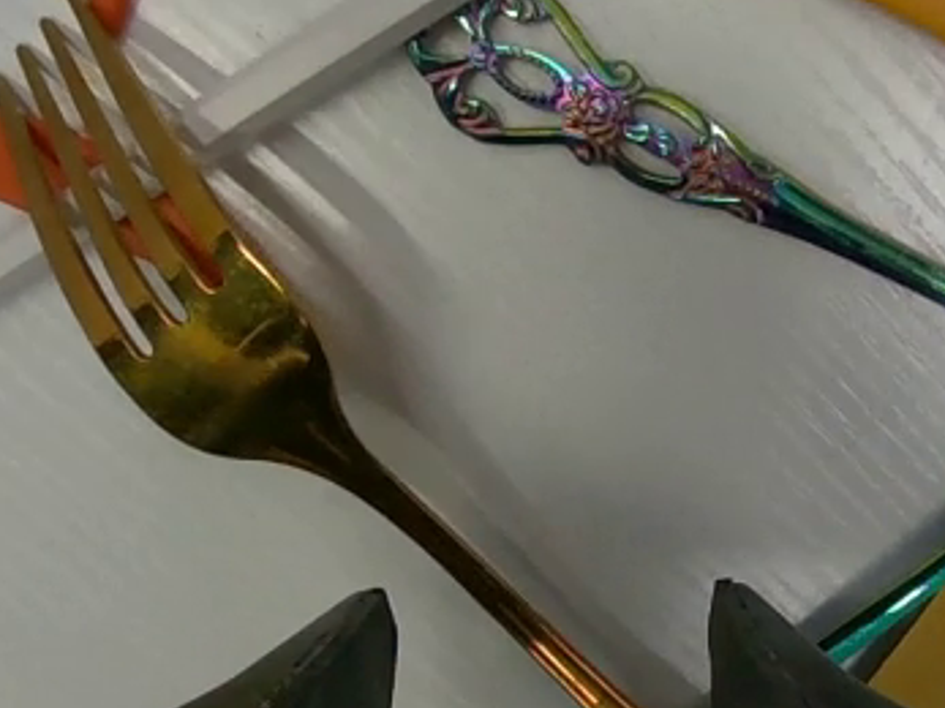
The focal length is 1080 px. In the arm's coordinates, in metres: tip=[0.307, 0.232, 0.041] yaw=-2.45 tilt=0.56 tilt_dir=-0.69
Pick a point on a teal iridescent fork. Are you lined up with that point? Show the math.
Teal iridescent fork: pixel (592, 104)
Spot straight below the gripper: (567, 560)
Error right in the picture ~ 0.005 m
Error up in the picture ~ 0.066 m
Picture right, in the arm's axes = (cos(yaw), sin(yaw)) = (cos(-2.45), sin(-2.45)) = (-0.770, -0.638)
Picture up, in the arm's axes = (-sin(yaw), cos(yaw)) = (0.638, -0.770)
Move = error right * picture right + error up * picture up = 0.005 * (-0.770, -0.638) + 0.066 * (0.638, -0.770) = (0.038, -0.054) m
Target = tip + move = (0.307, 0.232) + (0.038, -0.054) = (0.345, 0.178) m
Distance to move = sqrt(0.038**2 + (-0.054)**2) = 0.066 m
Lined up (within 0.02 m)? 0.066 >= 0.02, so no
